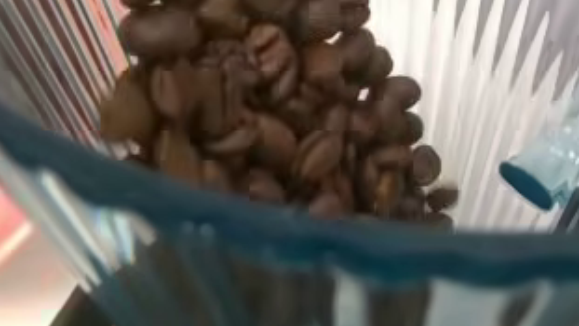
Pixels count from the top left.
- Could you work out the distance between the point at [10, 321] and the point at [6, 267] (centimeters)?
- 1.9 cm
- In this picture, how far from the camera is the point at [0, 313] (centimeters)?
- 21.8 cm
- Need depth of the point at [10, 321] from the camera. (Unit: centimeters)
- 21.8 cm
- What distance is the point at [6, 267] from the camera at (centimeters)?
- 22.3 cm
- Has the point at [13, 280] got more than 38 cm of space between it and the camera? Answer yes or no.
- no
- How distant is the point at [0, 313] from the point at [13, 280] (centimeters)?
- 1.3 cm
